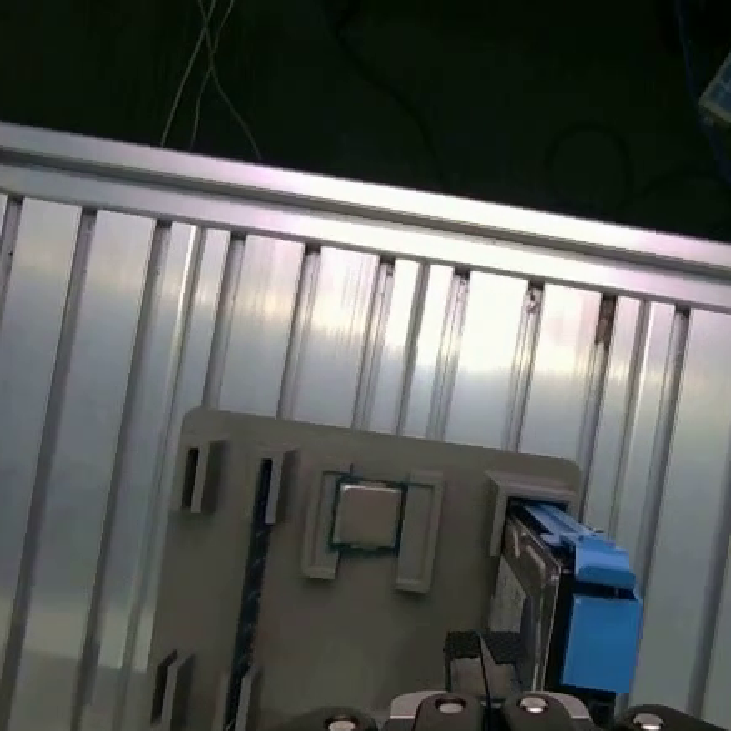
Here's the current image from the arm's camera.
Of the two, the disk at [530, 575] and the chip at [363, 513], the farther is the chip.
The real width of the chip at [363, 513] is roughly 3.2cm.
